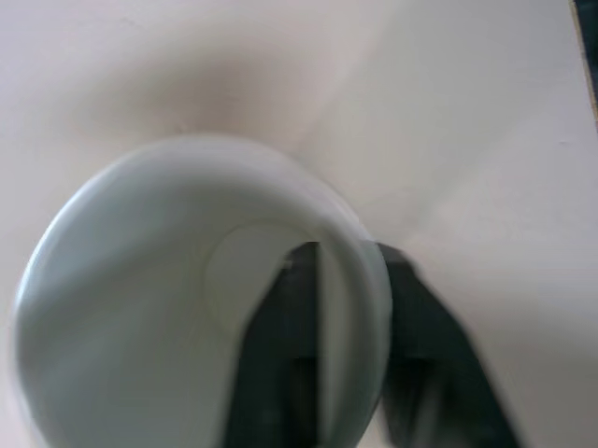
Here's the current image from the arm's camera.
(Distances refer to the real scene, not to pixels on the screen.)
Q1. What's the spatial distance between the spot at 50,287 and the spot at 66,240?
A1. ~11 mm

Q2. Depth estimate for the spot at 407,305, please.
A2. ~65 mm

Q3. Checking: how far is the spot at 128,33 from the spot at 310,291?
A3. ~170 mm

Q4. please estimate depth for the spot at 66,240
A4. ~77 mm

